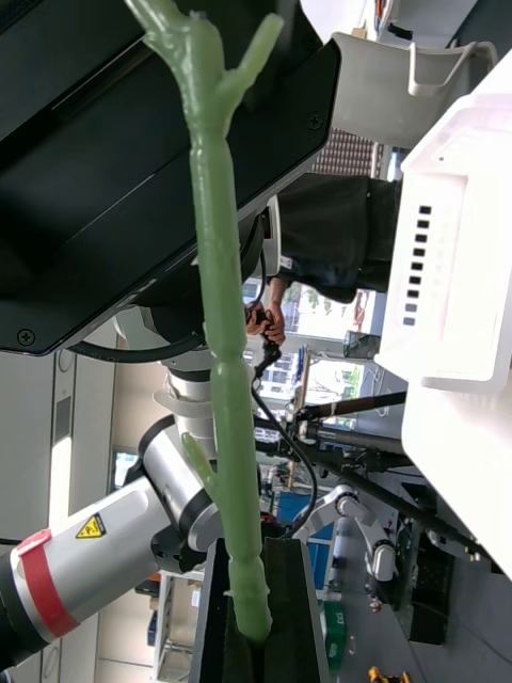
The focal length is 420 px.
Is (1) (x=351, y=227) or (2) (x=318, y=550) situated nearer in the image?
(1) (x=351, y=227)

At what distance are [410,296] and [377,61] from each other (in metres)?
1.367

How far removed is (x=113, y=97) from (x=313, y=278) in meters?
1.306

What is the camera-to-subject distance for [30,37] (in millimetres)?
98

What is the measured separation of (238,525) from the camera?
72mm

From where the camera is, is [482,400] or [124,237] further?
[482,400]

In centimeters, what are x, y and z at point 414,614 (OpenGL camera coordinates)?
(88.1, -146.0, -223.0)

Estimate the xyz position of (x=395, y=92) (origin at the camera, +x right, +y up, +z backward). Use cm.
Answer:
(59.2, 102.7, -170.0)

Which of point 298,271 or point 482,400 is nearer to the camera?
point 482,400

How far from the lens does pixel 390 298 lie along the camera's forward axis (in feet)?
2.514

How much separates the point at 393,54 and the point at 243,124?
1.910 meters

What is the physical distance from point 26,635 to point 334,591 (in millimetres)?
5436

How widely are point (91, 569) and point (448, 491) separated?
1.841ft

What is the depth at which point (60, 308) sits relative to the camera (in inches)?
4.17

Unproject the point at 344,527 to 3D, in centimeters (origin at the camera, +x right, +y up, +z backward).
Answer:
(108.4, -214.6, -484.4)

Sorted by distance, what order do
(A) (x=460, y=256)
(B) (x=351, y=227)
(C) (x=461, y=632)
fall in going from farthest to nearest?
(C) (x=461, y=632) > (B) (x=351, y=227) > (A) (x=460, y=256)

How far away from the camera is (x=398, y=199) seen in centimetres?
113.0

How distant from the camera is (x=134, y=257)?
106mm

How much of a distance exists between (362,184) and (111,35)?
1.165m

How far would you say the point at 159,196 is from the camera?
10.5 centimetres

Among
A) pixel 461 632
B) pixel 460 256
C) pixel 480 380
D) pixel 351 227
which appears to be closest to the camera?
pixel 480 380

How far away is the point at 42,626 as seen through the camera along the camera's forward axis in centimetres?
35.8

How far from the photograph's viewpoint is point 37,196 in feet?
0.345
